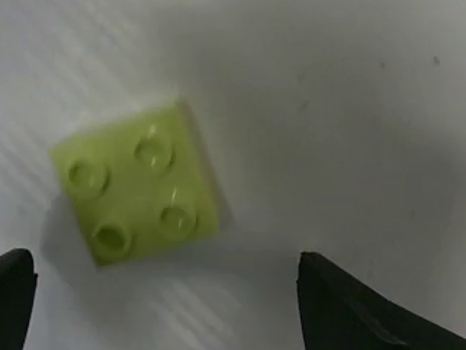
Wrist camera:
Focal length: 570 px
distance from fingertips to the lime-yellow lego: 26mm
